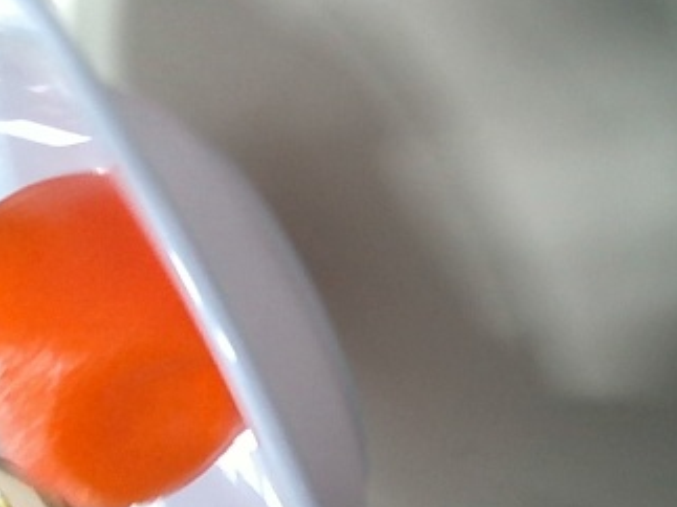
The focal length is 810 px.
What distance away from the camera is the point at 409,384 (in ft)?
0.645

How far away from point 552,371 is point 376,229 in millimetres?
52

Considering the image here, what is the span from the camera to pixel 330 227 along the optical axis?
19.8 centimetres

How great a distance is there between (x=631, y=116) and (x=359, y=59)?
0.206ft

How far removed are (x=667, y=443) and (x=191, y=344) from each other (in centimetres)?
8.8

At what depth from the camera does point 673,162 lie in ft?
0.381

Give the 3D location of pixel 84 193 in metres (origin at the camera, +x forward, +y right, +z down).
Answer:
(0.164, -0.049, -0.012)

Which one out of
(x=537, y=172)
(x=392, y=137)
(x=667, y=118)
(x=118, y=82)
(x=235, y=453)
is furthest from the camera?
(x=118, y=82)

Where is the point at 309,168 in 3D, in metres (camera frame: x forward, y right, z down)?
(0.194, -0.007, -0.020)

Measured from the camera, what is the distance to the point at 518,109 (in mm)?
136

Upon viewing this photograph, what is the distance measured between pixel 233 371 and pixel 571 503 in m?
0.092

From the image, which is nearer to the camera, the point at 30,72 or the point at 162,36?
the point at 30,72

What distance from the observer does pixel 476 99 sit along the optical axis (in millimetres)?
143

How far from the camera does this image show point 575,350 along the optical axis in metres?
0.147

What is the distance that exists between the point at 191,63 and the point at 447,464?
12.3 cm

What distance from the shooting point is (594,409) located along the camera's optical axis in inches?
5.87

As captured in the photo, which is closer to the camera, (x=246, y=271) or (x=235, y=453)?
(x=246, y=271)

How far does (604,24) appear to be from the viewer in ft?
0.384

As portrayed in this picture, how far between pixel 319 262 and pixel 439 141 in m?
0.063

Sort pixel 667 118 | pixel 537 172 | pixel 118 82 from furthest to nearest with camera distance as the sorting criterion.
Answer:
1. pixel 118 82
2. pixel 537 172
3. pixel 667 118

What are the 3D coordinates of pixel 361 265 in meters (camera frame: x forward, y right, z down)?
(0.193, 0.006, 0.003)

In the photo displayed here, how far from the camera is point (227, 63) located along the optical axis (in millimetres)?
205

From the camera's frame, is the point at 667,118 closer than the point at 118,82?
Yes
